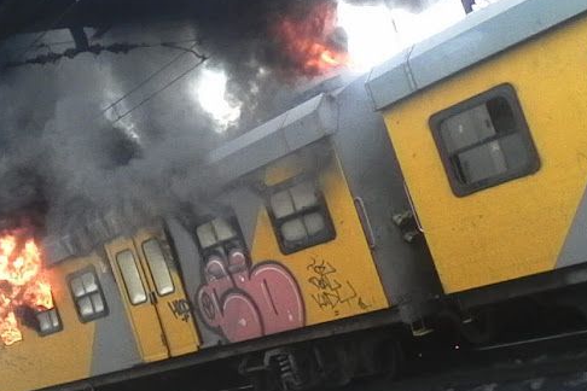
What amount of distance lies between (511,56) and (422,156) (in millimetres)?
1247

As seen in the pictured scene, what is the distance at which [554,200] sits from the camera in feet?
23.2

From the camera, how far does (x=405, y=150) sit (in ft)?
26.2

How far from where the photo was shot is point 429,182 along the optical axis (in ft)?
25.8

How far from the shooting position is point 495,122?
7.32 metres

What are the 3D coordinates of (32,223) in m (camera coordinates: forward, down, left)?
(13.73, 0.46, 4.27)

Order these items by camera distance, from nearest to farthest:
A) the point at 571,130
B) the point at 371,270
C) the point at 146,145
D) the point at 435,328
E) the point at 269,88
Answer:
the point at 571,130
the point at 371,270
the point at 435,328
the point at 146,145
the point at 269,88

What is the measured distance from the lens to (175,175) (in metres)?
10.3

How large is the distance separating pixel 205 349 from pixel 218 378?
3.62 m

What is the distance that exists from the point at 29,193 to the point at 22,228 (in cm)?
59

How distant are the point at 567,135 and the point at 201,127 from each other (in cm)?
726

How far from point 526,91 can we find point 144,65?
11.1 m

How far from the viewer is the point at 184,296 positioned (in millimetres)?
10681

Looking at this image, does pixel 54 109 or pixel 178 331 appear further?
pixel 54 109

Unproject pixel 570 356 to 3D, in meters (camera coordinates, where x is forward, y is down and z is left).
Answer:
(7.99, 1.50, -2.58)

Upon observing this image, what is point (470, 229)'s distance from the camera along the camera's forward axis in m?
7.70

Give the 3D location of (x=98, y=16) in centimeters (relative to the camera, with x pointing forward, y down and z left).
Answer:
(1590, -334, 363)

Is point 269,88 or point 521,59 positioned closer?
point 521,59

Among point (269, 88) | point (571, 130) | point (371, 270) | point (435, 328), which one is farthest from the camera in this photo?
point (269, 88)

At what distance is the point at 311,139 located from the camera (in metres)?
8.69

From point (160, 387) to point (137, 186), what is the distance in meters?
5.76

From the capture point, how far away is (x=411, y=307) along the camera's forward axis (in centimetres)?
858
